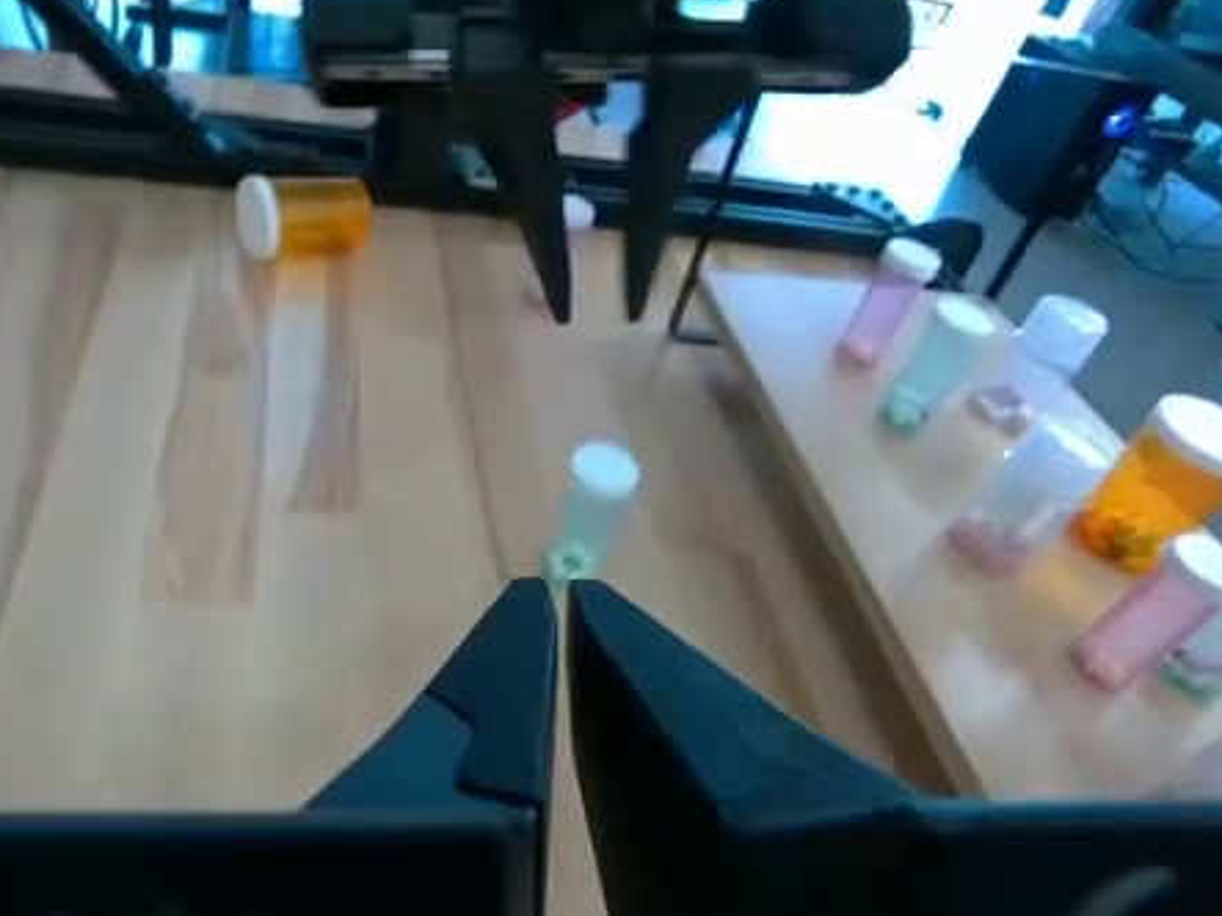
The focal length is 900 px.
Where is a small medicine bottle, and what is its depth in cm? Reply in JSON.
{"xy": [911, 263], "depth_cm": 43.5}
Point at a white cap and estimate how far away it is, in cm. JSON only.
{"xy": [1209, 437], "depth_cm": 34.7}
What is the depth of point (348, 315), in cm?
49.3
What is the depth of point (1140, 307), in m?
2.783
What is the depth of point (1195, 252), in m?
3.210
